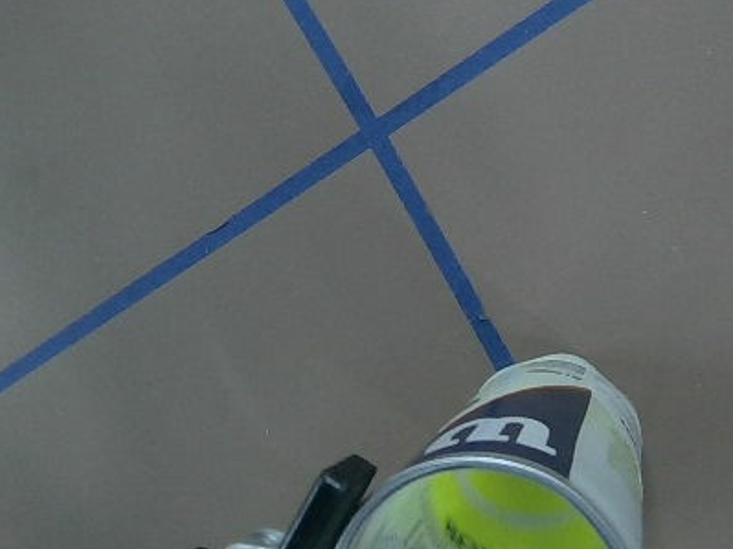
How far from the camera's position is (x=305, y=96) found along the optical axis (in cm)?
42.5

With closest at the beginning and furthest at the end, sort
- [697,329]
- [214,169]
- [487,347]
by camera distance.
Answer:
1. [697,329]
2. [487,347]
3. [214,169]

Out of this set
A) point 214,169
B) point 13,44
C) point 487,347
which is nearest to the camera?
point 487,347

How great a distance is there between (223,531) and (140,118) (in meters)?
0.223

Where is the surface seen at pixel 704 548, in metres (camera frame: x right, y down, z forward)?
(0.154, 0.124, 0.374)

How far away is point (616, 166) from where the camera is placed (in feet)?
1.245

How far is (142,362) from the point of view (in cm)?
46.2

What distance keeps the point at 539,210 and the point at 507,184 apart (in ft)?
0.062

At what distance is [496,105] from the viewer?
0.395 meters

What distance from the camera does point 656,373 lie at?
1.237 feet

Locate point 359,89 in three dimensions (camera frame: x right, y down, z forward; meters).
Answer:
(-0.003, -0.090, 0.416)

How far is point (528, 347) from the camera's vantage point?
39.5 cm

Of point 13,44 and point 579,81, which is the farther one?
point 13,44

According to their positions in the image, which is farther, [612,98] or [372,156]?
[372,156]

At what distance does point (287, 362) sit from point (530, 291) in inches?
5.10

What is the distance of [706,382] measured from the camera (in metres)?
0.371

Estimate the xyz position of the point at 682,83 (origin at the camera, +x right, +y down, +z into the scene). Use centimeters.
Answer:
(13.9, -8.4, 36.9)

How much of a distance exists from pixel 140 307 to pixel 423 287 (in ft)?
0.516

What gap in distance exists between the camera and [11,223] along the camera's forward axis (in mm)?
483

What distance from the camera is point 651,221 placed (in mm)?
375

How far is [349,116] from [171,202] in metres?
0.107

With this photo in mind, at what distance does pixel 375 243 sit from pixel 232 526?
170 millimetres

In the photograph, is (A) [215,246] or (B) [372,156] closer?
(B) [372,156]
